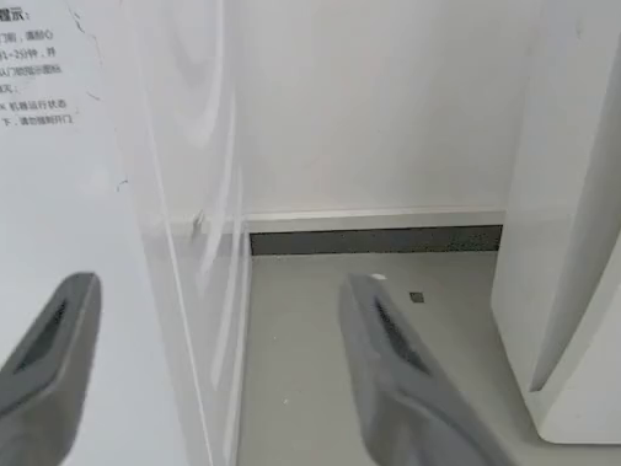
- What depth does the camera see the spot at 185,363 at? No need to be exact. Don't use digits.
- Three hundred forty-seven millimetres
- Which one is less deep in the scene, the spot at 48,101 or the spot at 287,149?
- The spot at 48,101
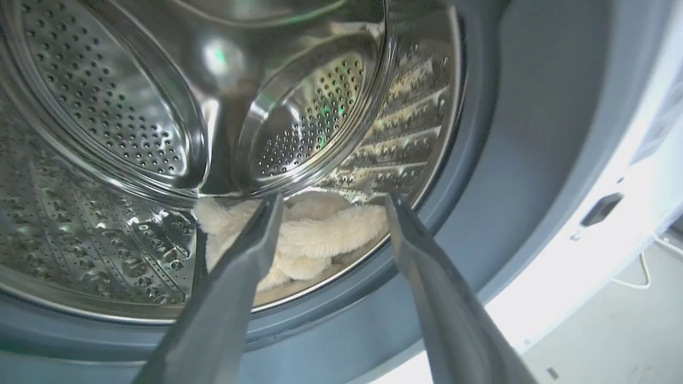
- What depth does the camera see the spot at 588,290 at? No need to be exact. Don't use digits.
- One hundred ninety-three millimetres
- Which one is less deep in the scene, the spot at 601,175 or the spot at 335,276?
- The spot at 601,175
